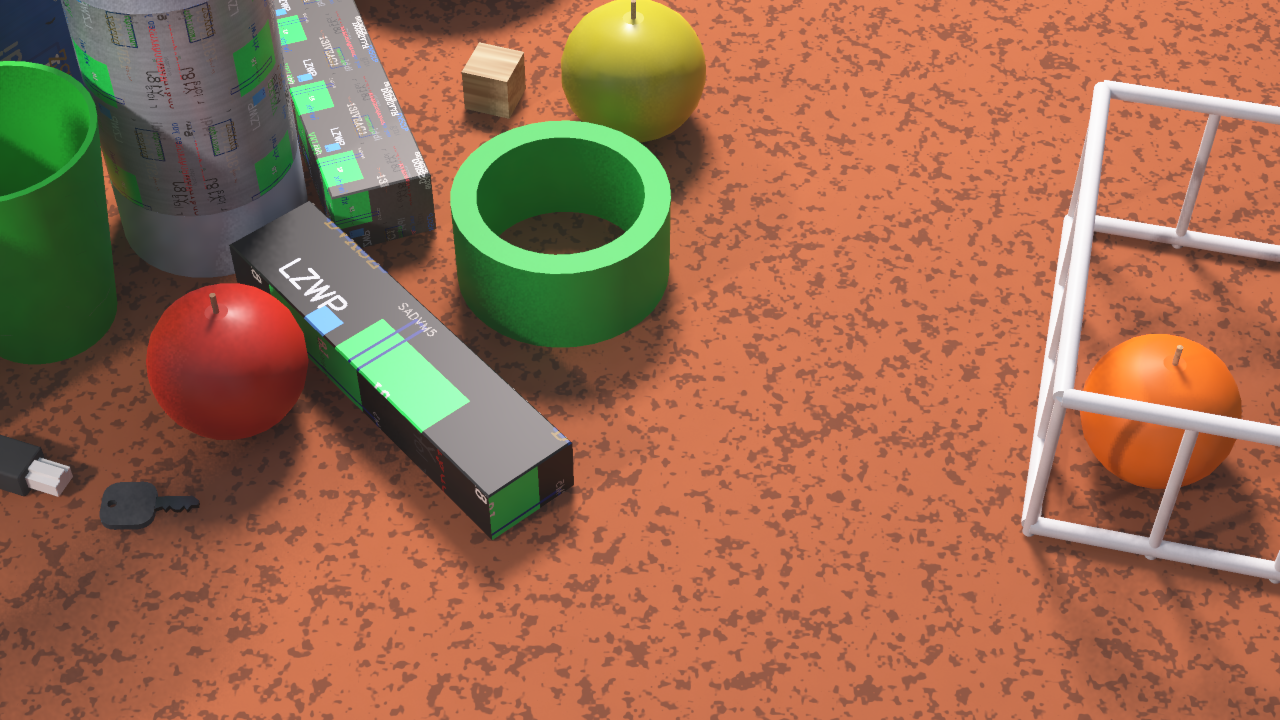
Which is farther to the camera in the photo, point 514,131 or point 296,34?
point 296,34

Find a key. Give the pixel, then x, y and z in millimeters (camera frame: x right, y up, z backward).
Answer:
[138,505], at (-210, -61, -826)

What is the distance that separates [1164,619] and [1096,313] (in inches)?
6.60

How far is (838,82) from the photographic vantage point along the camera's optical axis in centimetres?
101.0

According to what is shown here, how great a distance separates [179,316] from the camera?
820mm

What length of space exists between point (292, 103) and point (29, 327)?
0.175 meters

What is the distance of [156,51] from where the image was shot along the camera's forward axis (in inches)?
32.12

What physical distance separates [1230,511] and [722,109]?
32.7 cm

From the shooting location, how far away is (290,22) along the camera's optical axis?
98.3 cm

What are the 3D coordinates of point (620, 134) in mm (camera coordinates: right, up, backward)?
(-9, 104, -912)

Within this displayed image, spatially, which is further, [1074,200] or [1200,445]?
[1074,200]

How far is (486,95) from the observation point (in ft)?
3.229

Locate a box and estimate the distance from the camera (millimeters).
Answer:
(408,371), 840 millimeters

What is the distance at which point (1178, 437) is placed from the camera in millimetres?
795

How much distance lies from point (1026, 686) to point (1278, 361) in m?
0.217

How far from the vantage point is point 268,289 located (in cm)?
87.9

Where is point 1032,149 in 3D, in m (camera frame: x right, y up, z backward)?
(0.195, 0.104, -0.977)

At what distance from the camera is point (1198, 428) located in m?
0.746

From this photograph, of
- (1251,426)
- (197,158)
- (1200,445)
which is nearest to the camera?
(1251,426)
